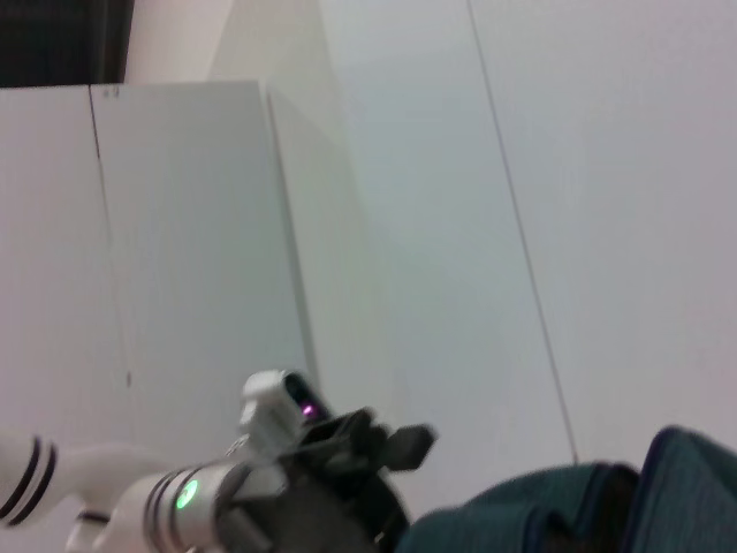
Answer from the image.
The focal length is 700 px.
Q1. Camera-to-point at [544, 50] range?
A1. 66.9 cm

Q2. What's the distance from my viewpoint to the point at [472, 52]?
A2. 76.7 cm

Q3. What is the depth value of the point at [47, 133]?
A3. 136.2 cm

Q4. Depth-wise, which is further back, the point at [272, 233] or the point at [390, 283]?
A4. the point at [272, 233]

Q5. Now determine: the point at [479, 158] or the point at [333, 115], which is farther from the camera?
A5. the point at [333, 115]

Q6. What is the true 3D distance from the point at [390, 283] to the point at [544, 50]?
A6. 41.9 cm

